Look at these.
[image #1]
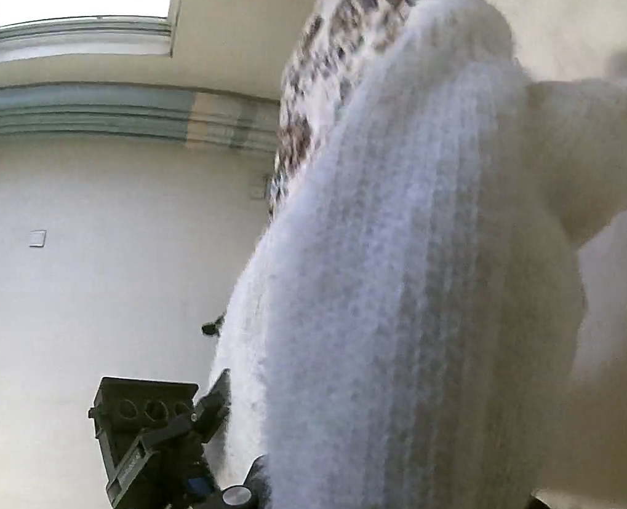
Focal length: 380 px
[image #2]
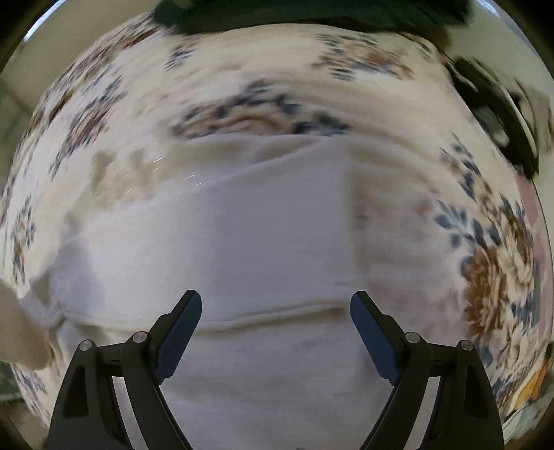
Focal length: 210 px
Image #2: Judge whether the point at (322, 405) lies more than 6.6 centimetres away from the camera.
Yes.
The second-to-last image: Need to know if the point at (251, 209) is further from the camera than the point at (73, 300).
Yes.
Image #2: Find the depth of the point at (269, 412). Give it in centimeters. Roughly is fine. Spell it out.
Thirteen centimetres.
